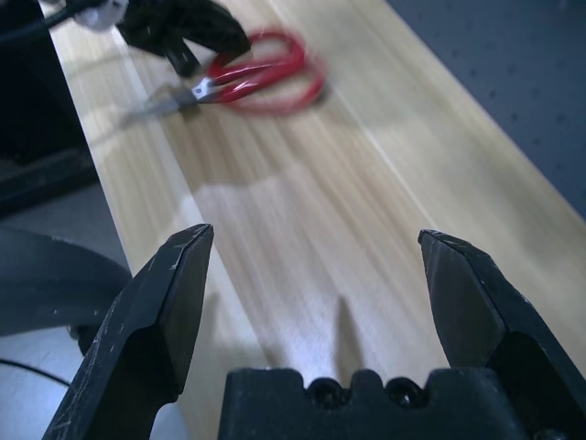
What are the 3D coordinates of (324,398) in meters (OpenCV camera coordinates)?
(0.006, 0.031, 0.063)

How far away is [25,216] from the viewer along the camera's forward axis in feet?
2.840

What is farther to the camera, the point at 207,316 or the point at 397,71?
the point at 397,71

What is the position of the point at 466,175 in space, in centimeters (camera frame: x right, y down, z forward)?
(13.0, -3.1, 26.4)

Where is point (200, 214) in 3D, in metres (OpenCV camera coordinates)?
(-0.060, -0.003, 0.246)

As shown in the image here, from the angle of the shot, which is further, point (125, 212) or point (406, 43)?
point (406, 43)

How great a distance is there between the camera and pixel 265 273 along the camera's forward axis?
229 mm

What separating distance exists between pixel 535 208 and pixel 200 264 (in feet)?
0.804

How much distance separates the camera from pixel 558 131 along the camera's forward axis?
0.800 feet

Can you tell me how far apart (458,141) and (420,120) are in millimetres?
33

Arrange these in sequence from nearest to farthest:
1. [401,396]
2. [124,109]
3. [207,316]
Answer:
[401,396], [207,316], [124,109]

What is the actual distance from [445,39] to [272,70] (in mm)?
146

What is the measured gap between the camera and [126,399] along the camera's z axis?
7.1cm

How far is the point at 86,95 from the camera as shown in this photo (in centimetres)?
28.5

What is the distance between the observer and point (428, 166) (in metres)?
0.267

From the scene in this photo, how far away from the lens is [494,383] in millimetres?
63

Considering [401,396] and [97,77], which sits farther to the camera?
[97,77]

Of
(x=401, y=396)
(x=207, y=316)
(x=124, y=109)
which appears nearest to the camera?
(x=401, y=396)

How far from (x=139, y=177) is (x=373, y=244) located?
0.168 meters

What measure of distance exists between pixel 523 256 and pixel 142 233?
25.0 cm

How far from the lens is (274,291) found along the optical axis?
224 mm

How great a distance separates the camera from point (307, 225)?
24.4cm

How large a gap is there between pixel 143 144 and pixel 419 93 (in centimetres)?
22.3
